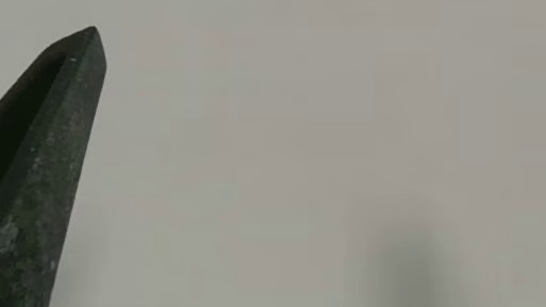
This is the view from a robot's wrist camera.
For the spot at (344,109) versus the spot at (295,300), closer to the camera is the spot at (295,300).
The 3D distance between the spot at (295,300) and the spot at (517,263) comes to 6.7 cm.
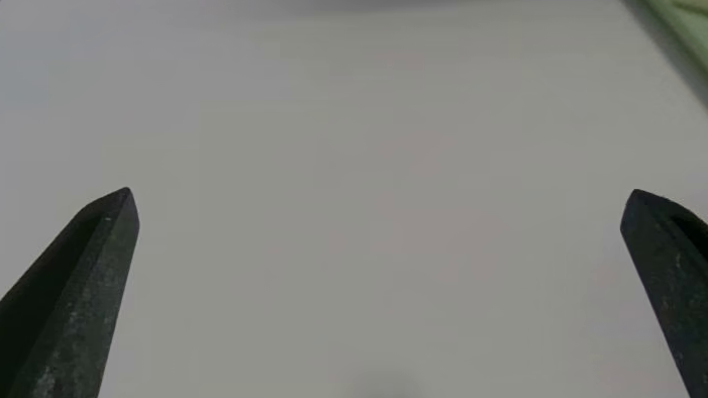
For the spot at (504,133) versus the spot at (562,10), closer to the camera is the spot at (504,133).
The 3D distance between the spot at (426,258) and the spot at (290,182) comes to 7.6 cm.
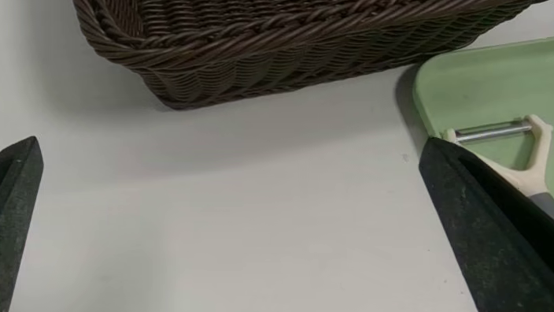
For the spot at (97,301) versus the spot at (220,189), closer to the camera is the spot at (97,301).
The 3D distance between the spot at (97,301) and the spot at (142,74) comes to 13.6 cm.
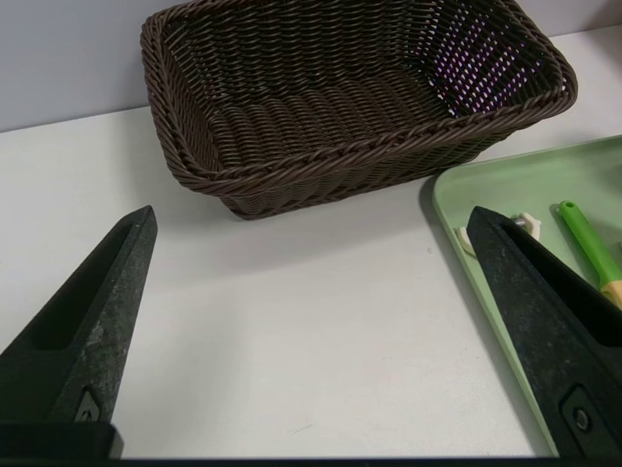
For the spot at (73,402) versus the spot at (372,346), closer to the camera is the spot at (73,402).
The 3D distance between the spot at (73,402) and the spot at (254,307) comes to 25.6 cm.
